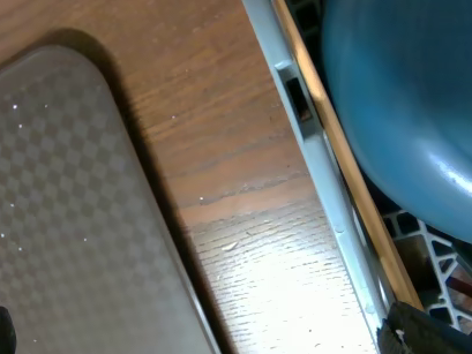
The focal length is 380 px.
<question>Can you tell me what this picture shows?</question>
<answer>A brown checker-patterned board or tray lies on a wooden surface beside a pale blue basket-like container holding a shiny blue rounded object and a wooden stick.</answer>
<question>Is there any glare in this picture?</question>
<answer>Yes, bright glare near the bottom.</answer>
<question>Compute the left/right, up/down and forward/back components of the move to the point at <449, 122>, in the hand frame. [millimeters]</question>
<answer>94 millimeters right, 41 millimeters up, 64 millimeters forward</answer>
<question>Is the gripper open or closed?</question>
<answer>It looks open, with dark tips at opposite bottom corners.</answer>
